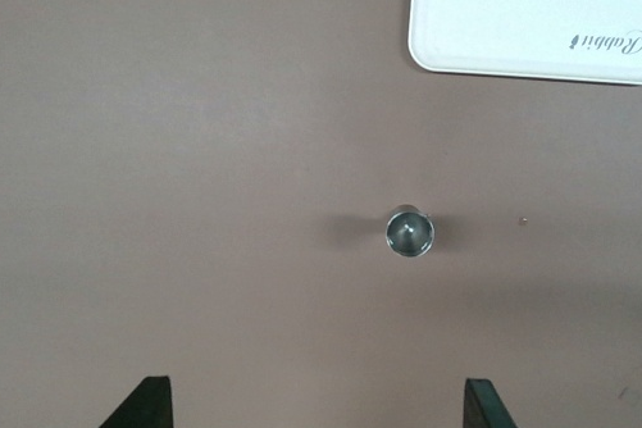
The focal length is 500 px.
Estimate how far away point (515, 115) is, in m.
0.593
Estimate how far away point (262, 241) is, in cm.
62.1
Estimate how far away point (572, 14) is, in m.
0.574
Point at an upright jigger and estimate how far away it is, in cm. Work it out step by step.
Location: (409, 231)
Edge pixels: (410, 206), (410, 256)
Span in pixels = 256 - 206 = 50 px
Physical span: about 6.0 cm
Distance = focal length * physical span / span in pixels = 500 * 6.0 / 50 = 60.0 cm
